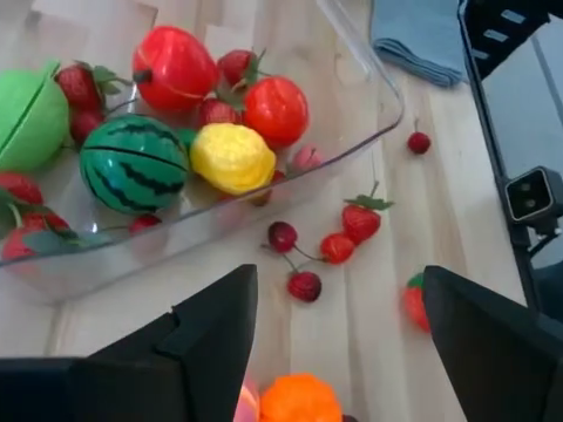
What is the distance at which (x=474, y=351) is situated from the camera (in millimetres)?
77

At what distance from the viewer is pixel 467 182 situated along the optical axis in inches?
14.86

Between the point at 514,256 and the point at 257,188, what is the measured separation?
26.6cm

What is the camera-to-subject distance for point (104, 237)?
24.7cm

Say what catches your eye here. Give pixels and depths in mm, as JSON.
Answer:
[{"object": "orange", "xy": [300, 400], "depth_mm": 209}]

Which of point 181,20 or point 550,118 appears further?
point 550,118

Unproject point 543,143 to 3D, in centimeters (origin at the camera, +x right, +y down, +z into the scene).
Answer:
(145.7, -37.6, 200.4)

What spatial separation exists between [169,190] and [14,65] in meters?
0.16

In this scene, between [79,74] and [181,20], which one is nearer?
[79,74]

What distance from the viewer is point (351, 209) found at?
0.29m

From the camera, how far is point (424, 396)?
0.882 feet

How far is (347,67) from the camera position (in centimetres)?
39.6

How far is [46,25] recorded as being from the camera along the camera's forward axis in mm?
307

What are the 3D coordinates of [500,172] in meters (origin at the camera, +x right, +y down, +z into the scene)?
(0.238, -0.042, 0.397)

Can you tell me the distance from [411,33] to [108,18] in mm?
318

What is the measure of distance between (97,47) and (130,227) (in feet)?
0.53

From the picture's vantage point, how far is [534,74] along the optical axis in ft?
7.46

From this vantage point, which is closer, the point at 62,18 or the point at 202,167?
the point at 202,167
